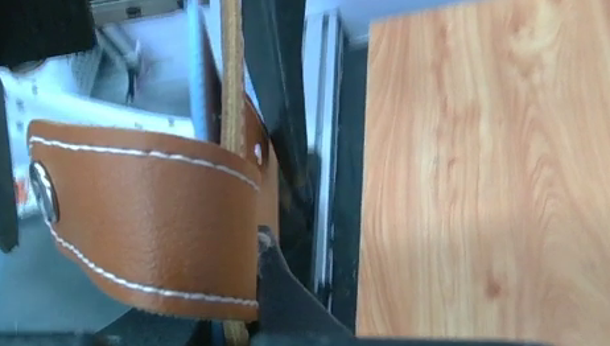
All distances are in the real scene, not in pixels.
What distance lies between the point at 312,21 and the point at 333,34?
0.043m

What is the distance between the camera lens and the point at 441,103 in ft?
1.947

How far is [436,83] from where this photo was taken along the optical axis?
609mm

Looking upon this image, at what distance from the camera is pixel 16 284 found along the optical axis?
669 mm

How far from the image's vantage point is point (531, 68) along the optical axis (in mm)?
578

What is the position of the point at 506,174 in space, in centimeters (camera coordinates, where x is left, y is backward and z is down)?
(-18.1, -52.6, 0.1)

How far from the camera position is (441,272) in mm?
499

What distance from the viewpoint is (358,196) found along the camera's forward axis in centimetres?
57.7

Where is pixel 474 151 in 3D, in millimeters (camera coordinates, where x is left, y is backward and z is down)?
(-160, -550, -21)

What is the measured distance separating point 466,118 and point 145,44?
46.0cm

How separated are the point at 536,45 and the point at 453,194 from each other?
18.8 cm

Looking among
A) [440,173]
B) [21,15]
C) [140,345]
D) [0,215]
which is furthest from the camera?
[440,173]

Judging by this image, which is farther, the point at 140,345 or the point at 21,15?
the point at 21,15

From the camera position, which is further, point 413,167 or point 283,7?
point 413,167

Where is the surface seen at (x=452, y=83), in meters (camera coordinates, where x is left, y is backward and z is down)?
(-0.153, -0.603, -0.093)

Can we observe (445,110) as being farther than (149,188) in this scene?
Yes

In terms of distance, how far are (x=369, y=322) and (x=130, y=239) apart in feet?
1.448

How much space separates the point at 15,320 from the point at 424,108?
1.703 feet

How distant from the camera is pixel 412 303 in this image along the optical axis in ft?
1.619

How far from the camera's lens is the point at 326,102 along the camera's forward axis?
2.133 ft

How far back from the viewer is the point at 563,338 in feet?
1.442

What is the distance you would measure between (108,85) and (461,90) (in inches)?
18.39

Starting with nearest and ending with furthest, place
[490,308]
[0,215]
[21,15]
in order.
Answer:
[0,215], [21,15], [490,308]
